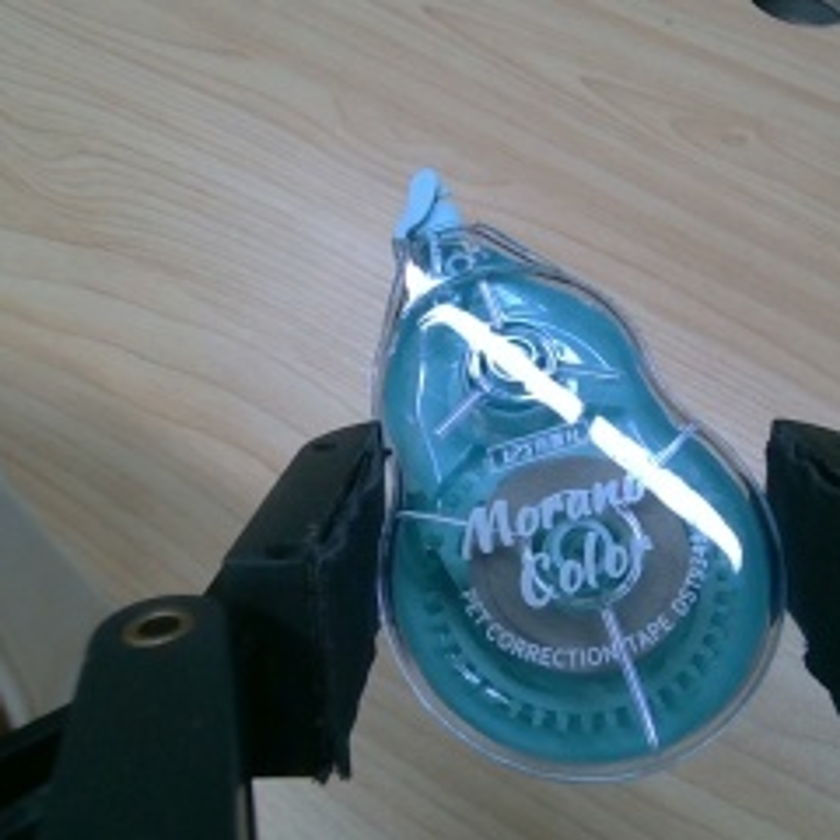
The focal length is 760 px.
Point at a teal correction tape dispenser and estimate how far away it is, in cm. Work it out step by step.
Location: (586, 568)
Endpoints: (386, 340), (706, 739)
Size in the image = sqrt((706 - 386)^2 + (739 - 340)^2) = 511 px
Actual size: about 5.7 cm
Distance from the camera = focal length * actual size / size in the image = 760 * 5.7 / 511 = 8.5 cm
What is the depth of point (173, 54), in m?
0.29
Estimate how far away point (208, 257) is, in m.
0.25
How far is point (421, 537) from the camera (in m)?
0.08
